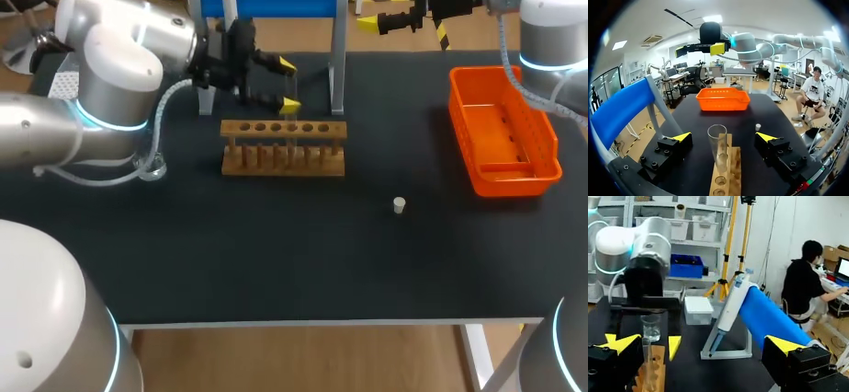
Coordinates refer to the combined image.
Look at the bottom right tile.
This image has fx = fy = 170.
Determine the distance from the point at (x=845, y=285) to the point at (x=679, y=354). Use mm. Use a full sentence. The 3D distance between the point at (x=845, y=285) and the point at (x=679, y=354) comes to 1878 mm.
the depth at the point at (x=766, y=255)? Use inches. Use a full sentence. In camera coordinates, the point at (x=766, y=255) has a depth of 103.9 in.
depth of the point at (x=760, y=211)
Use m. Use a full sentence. The point at (x=760, y=211) appears at a camera distance of 2.349 m.
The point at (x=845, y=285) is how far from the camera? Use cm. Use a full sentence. From where the picture was taken, the point at (x=845, y=285) is about 152.4 cm away.
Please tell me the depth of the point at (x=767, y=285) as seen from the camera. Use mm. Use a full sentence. Along the camera's viewing axis, the point at (x=767, y=285) is 2862 mm out.
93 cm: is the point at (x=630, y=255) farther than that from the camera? no
